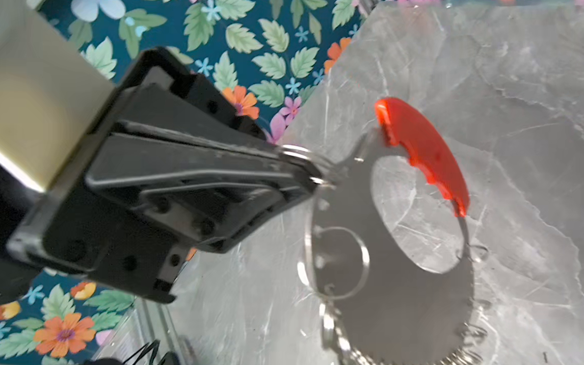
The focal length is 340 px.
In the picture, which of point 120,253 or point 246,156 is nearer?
point 246,156

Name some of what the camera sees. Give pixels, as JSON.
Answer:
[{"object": "key ring", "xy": [404, 303]}]

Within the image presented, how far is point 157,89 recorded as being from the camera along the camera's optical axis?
159 mm

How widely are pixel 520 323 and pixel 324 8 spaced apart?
0.713 metres

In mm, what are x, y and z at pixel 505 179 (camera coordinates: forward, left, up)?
(348, -242, 5)

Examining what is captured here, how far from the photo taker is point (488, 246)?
323 mm

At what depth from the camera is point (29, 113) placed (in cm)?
14.8

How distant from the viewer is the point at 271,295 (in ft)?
1.711

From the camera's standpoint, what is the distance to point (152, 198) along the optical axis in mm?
149

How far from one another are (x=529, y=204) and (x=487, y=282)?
0.296 ft

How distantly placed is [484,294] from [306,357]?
0.230 m

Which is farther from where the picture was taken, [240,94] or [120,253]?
[240,94]

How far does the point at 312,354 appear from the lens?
16.34 inches

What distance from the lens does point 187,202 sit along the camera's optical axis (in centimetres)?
15.8

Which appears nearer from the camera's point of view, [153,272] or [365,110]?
[153,272]

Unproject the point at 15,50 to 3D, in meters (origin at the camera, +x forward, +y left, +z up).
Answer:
(0.140, 0.088, 0.039)

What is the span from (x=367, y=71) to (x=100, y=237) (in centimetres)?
59.8

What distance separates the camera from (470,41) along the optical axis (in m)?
0.501
